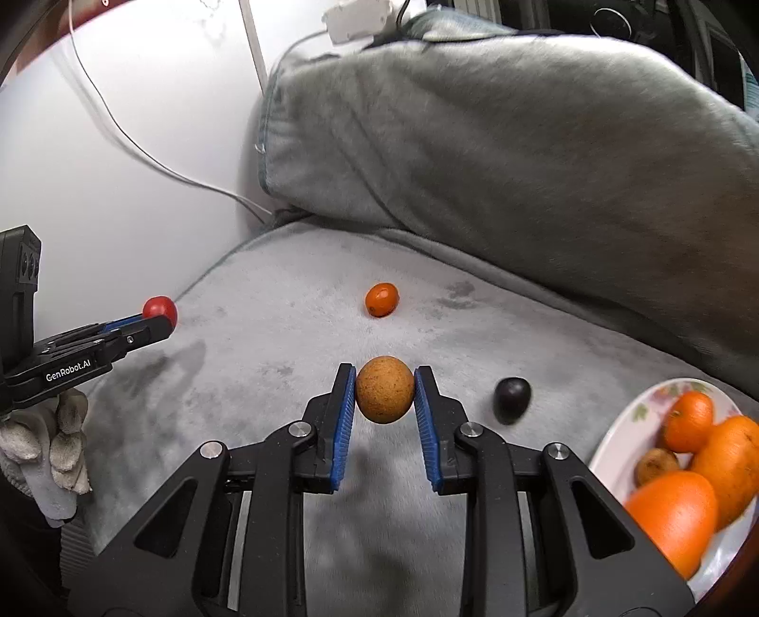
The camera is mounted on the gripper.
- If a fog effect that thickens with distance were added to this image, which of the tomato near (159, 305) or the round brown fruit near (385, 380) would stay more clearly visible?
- The round brown fruit.
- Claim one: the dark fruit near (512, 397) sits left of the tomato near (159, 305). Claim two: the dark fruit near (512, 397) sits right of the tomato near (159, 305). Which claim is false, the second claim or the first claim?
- The first claim.
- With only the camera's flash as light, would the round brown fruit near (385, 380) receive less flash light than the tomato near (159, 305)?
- No.
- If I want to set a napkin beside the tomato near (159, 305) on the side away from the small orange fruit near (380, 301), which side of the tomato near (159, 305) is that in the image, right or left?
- Left.
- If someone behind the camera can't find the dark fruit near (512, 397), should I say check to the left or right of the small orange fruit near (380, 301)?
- Right.
